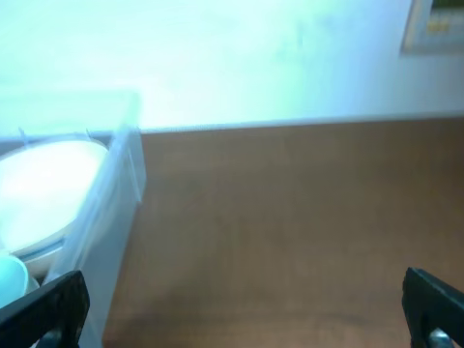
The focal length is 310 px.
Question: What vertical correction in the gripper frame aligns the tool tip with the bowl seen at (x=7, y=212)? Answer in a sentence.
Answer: Move the gripper 0.14m down.

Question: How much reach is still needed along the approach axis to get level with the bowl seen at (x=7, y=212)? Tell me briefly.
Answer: 0.27m or so.

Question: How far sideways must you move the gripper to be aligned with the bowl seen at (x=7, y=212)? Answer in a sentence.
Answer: That's 0.30m left.

